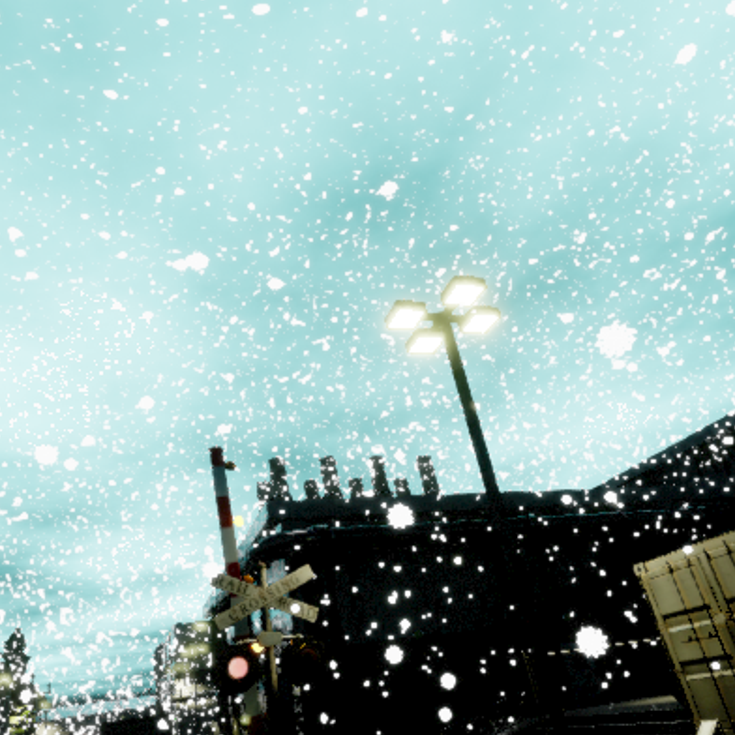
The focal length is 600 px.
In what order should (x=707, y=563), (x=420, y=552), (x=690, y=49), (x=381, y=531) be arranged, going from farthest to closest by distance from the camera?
(x=420, y=552) > (x=381, y=531) > (x=707, y=563) > (x=690, y=49)

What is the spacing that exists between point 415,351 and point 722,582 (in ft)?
23.9

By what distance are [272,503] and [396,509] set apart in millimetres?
21438

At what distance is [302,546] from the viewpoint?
22.7m

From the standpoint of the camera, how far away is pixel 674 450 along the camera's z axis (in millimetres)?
42407

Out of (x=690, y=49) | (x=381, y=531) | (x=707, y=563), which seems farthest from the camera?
(x=381, y=531)

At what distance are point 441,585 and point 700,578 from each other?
17427 mm

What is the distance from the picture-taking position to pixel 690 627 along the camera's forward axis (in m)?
9.56

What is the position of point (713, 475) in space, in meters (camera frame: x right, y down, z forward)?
(22.25, 7.50, 40.98)

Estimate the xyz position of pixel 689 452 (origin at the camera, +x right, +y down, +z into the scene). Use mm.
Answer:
(21305, 6223, 42232)

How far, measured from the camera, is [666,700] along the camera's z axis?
20461 millimetres

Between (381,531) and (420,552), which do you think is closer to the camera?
(381,531)

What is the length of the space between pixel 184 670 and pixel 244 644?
67.5 metres

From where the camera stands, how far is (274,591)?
33.6 ft

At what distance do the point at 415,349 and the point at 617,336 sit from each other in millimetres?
10821

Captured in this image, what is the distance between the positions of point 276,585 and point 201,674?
6753 centimetres

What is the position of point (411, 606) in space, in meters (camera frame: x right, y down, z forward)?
(1.72, 10.23, 24.58)

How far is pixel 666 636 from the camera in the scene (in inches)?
391

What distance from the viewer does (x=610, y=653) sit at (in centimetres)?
2619

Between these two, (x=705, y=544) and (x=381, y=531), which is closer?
(x=705, y=544)

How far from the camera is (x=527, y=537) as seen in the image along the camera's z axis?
26774mm

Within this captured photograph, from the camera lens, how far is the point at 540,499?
28.7 metres
